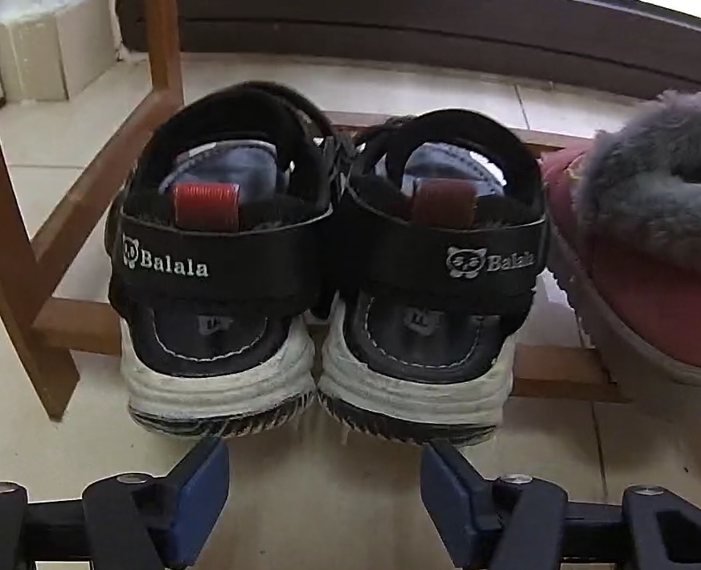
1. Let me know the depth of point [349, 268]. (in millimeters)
197
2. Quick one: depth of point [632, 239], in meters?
0.207
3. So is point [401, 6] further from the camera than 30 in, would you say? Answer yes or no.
no
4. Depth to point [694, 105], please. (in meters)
0.201
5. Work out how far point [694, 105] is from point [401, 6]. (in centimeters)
44.9
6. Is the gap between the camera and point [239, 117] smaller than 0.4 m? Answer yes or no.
yes
